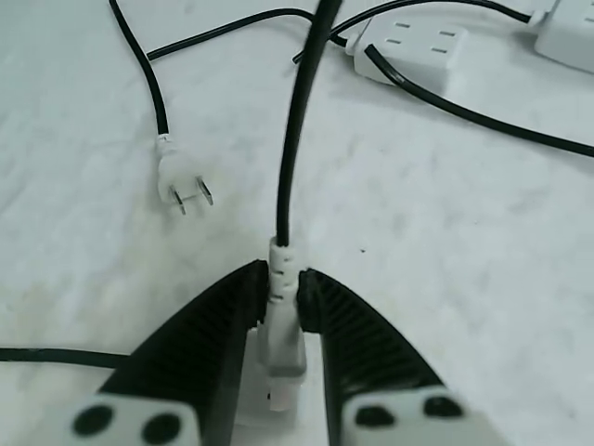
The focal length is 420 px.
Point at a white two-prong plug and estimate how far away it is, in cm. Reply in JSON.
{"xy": [180, 183], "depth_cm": 19.8}
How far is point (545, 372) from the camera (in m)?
0.15
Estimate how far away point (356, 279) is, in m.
0.17
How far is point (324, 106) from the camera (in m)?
0.22
